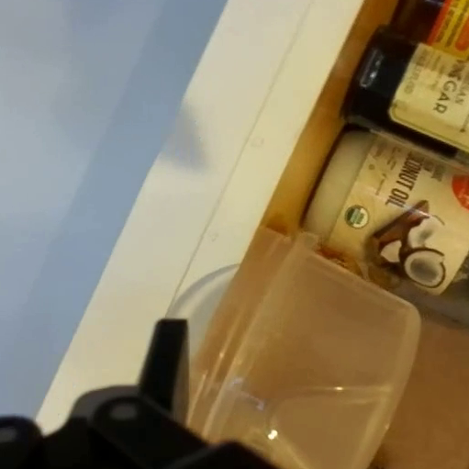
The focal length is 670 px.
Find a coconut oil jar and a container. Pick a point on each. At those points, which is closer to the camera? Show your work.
Coconut oil jar: at (415, 220), depth: about 38.7 cm
Container: at (301, 367), depth: about 26.2 cm
Depths: 26.2 < 38.7
Closer to the camera: container
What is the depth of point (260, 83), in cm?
26.2
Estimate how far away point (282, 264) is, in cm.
27.0
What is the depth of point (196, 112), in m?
0.266
